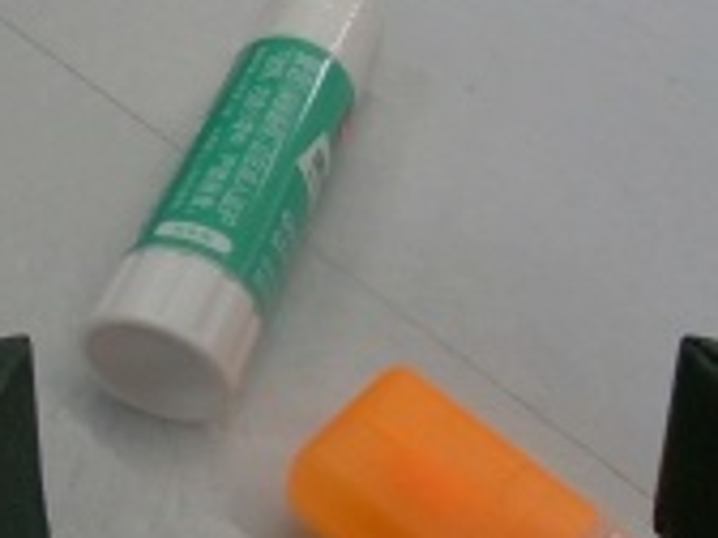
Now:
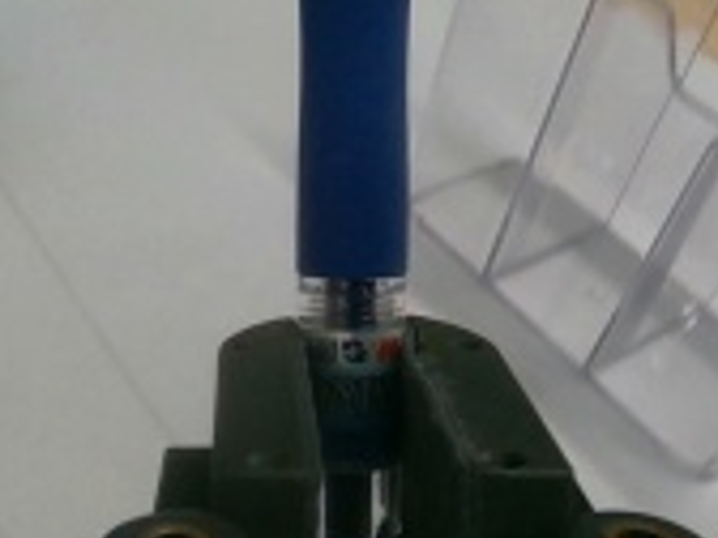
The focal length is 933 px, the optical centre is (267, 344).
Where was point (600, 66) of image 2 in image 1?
out of view
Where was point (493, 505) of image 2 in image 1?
on the gripper
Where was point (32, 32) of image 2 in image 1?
out of view
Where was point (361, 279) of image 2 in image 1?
out of view
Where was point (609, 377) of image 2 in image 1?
out of view
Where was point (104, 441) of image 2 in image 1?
out of view
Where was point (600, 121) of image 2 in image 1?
out of view
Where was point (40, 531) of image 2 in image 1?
out of view
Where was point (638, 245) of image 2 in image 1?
out of view
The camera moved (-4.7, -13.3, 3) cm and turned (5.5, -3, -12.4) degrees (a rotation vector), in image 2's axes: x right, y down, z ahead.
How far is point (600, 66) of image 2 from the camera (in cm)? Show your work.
Same point in image 1: out of view, so can't triangulate
Estimated depth ≈ 21.7 cm
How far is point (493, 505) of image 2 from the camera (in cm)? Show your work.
Same point in image 1: it moves with the camera, so can't triangulate
Estimated depth ≈ 7.3 cm
